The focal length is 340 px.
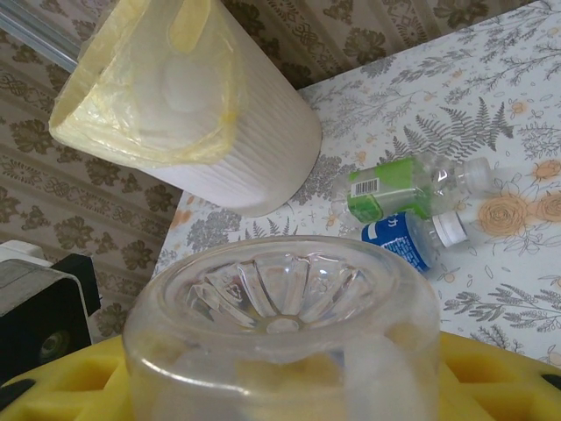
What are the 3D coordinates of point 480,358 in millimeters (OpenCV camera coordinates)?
(40, 30, 68)

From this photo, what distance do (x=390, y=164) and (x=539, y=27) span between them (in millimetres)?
231

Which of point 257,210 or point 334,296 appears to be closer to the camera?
point 334,296

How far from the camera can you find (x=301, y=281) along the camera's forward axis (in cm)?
10.3

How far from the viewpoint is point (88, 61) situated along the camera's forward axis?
503mm

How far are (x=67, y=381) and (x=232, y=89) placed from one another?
348 millimetres

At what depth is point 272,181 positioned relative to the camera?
1.601 feet

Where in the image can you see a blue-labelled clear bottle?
(407, 238)

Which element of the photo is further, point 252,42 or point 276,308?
point 252,42

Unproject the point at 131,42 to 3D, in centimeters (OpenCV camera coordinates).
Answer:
(-13.9, -15.4, 31.1)

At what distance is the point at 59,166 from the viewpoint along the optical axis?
66.1 centimetres

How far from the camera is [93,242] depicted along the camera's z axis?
0.697 metres

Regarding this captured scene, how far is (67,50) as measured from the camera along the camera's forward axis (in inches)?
25.95

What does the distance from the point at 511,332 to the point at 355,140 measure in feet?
0.994

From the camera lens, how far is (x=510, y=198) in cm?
32.5

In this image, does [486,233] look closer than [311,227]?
Yes

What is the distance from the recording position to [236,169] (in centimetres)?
44.7

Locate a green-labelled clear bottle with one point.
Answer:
[394, 189]

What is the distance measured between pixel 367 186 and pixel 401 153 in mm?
95
